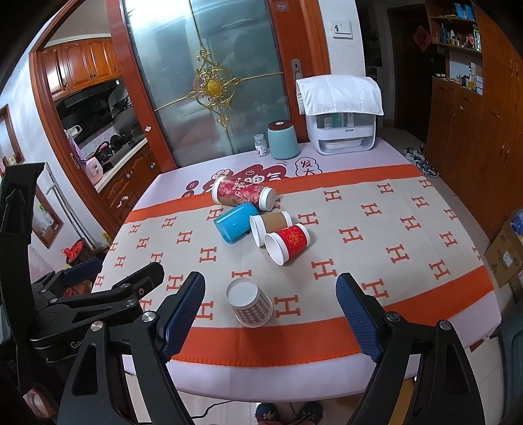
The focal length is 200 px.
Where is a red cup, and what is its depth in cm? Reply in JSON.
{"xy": [284, 244], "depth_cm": 39.2}
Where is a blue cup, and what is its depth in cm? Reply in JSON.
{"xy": [231, 225], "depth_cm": 47.3}
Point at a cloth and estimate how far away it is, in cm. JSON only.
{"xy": [329, 93], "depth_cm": 54.7}
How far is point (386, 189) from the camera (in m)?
0.534
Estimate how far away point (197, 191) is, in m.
0.716
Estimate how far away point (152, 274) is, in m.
0.137
